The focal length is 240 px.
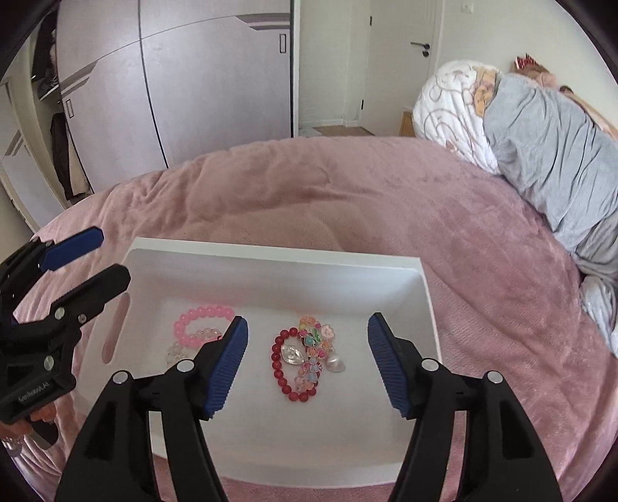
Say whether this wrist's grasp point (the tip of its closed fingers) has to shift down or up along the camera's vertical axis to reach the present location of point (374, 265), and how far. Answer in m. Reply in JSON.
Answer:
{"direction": "up", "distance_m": 0.029}

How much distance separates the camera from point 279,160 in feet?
1.396

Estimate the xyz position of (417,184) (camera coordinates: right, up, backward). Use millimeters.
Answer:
(230, 152, -447)

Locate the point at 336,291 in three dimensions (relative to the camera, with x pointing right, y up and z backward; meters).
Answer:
(0.027, -0.034, -0.226)

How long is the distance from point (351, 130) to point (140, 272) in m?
2.420

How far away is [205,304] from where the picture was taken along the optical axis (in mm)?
262

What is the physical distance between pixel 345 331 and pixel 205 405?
8.49 inches

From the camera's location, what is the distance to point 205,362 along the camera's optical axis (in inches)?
2.95

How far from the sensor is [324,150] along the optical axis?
0.468 m

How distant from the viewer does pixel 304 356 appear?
23.8 cm

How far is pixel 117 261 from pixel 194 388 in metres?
0.345

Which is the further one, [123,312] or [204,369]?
[123,312]

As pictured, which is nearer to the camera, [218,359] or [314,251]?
[218,359]

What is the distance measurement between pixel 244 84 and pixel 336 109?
3.989 ft

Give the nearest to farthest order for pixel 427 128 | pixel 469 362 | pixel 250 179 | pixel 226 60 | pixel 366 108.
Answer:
pixel 469 362, pixel 250 179, pixel 427 128, pixel 226 60, pixel 366 108

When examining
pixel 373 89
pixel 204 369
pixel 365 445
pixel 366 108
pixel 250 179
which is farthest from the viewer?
pixel 366 108

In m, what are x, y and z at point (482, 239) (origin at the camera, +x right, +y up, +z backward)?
(0.336, 0.033, -0.370)

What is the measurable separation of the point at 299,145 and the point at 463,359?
0.488 m

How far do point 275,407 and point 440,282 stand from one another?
272 mm

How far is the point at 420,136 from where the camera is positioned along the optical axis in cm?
67.9

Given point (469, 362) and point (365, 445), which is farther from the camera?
point (469, 362)

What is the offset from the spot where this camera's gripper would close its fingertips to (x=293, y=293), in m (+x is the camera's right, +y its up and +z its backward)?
(-0.016, 0.000, -0.103)

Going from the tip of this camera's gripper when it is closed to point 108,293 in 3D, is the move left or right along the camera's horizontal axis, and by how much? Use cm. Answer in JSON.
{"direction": "left", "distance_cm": 11.3}

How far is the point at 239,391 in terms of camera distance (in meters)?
0.208

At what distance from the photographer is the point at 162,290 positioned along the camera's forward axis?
0.809 ft

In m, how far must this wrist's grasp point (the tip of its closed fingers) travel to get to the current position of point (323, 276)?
0.082

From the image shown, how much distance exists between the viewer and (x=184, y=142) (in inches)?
50.07
